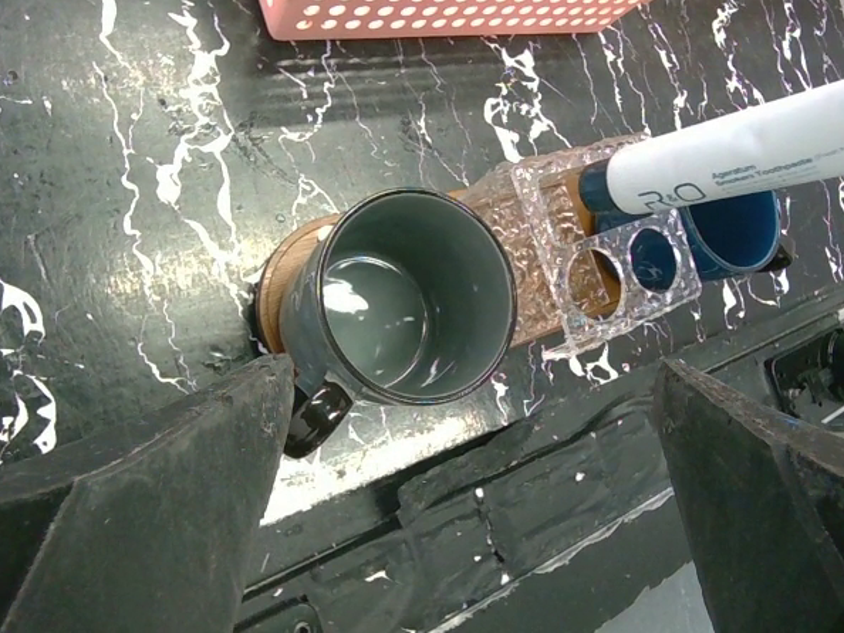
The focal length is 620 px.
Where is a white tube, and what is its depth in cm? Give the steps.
Location: (836, 129)
Opposite edges: (817, 89), (841, 175)
Span in pixels = √((841 - 817)² + (175 - 89)²) = 89 px
True span ≈ 3.2 cm
Distance = focal length · true span / span in pixels = 620 · 3.2 / 89 = 22.3 cm
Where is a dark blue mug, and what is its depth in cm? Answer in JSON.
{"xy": [732, 224], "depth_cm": 41.0}
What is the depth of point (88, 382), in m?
0.285
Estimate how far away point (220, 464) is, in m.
0.109
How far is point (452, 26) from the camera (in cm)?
40.0
